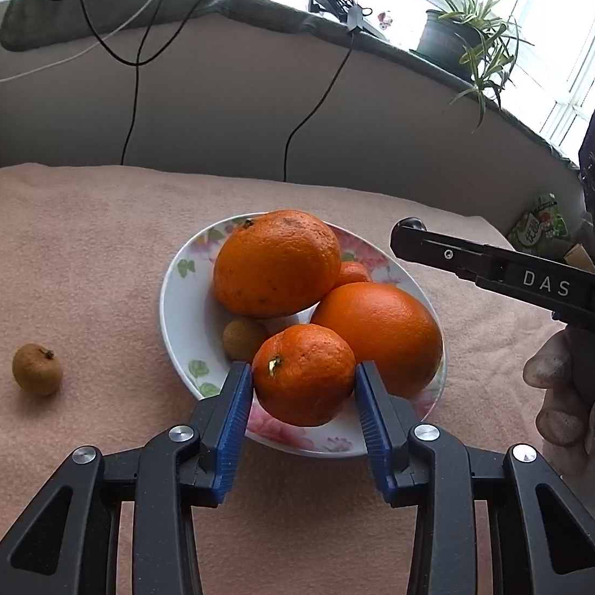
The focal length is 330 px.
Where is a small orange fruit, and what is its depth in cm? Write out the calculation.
Position in the image: (303, 370)
Edges: (274, 417), (331, 331)
Span in pixels = √((331 - 274)² + (417 - 331)²) = 103 px
Actual span ≈ 3.8 cm
Depth = focal length · actual span / span in pixels = 330 · 3.8 / 103 = 12.2 cm
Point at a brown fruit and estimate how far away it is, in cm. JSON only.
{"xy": [38, 372], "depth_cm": 12.1}
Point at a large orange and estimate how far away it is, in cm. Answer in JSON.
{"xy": [381, 321], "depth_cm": 15.4}
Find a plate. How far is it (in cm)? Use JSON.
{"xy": [194, 321], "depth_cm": 17.4}
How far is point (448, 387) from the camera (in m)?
0.220
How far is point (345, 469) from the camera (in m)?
0.157
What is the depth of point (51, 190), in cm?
22.9
